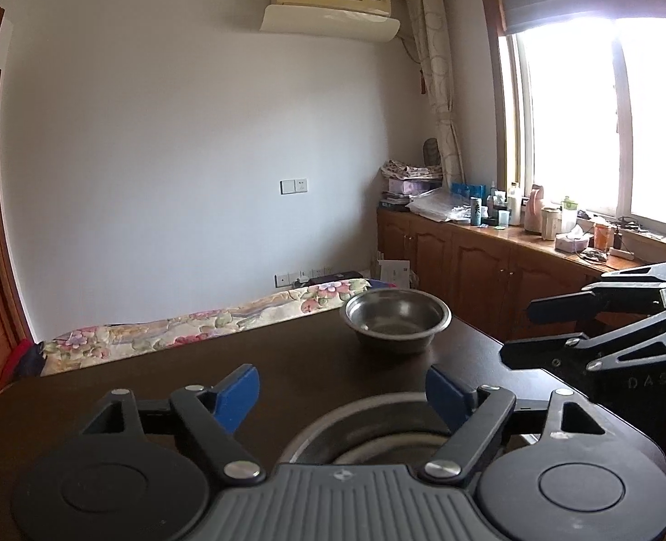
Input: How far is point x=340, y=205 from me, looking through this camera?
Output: about 212 cm
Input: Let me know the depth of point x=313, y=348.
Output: about 39 cm
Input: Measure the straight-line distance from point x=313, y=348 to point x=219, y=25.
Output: about 204 cm
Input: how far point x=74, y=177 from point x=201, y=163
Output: about 78 cm
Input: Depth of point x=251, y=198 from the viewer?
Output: about 191 cm
